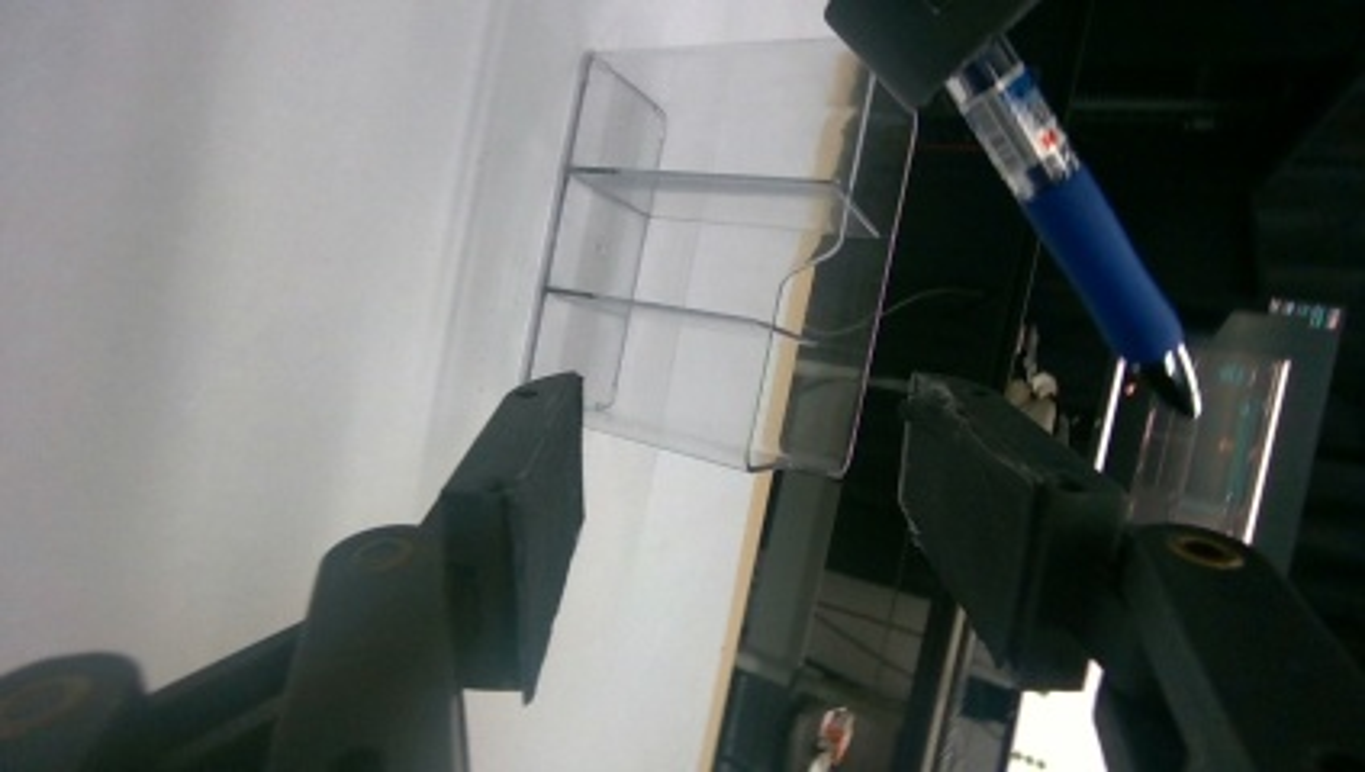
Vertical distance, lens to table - 15.7 centimeters.
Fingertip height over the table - 11.4 centimeters.
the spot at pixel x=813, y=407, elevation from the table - 8.2 centimeters.
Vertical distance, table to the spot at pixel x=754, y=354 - 8.2 centimeters.
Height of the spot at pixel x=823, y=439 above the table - 8.9 centimeters.
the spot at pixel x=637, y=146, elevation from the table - 2.8 centimeters.
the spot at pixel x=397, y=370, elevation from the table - 0.0 centimeters.
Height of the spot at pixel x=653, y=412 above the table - 5.2 centimeters.
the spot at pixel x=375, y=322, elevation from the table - 0.0 centimeters.
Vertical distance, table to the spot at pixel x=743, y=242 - 7.2 centimeters.
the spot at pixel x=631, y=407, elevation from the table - 4.4 centimeters.
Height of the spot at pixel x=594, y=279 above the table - 1.9 centimeters.
